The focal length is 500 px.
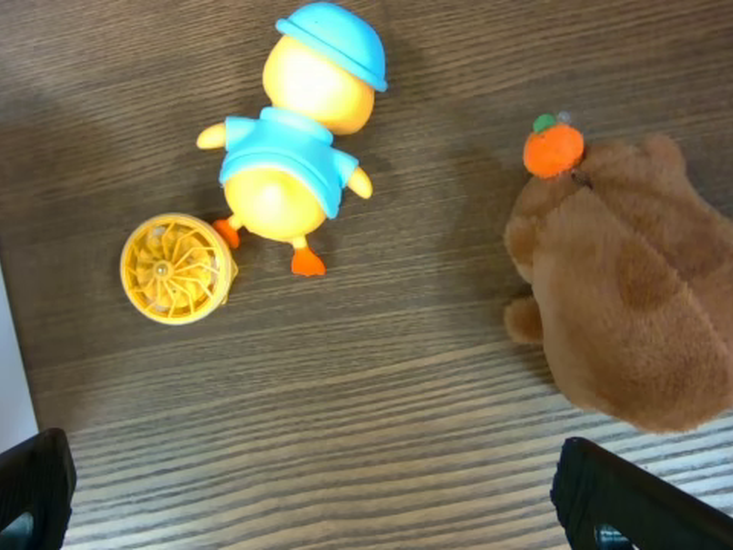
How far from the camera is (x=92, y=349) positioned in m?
0.243

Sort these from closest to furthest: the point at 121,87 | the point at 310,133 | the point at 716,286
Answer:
the point at 716,286
the point at 310,133
the point at 121,87

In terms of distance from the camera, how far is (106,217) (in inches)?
9.53

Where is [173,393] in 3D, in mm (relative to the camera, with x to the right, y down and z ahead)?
(-99, 61, 246)

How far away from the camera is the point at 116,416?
24.5 centimetres

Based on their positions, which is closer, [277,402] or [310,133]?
[310,133]

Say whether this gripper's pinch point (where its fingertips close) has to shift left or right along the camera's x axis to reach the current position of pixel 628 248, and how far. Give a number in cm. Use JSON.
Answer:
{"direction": "right", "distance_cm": 9.7}

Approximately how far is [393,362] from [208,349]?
3.68 inches

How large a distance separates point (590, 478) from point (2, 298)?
0.268 m

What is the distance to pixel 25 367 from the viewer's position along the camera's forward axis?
0.242 meters

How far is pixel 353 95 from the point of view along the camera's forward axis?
0.211 m

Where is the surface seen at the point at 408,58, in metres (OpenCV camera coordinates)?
(0.020, -0.107, 0.246)

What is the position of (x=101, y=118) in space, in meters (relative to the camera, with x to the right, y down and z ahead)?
(-0.136, -0.080, 0.241)

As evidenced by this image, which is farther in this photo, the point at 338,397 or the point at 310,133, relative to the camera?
the point at 338,397

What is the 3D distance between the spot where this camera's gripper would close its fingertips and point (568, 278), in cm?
13.1

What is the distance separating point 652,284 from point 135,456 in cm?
24.3

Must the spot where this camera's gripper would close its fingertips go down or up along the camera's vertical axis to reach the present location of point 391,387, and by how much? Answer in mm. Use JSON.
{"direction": "down", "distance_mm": 21}

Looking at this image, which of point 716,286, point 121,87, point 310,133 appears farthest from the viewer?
point 121,87

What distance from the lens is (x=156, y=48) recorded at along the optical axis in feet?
0.792

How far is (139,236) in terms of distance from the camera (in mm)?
220

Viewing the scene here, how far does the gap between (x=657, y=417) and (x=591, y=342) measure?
0.035 meters

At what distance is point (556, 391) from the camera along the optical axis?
0.252 meters

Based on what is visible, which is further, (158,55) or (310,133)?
(158,55)

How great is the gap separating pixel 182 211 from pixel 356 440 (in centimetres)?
14.5

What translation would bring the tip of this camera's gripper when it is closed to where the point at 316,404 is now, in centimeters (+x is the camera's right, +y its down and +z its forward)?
(-1.7, 3.0, 15.4)

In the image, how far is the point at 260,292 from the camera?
0.246 metres
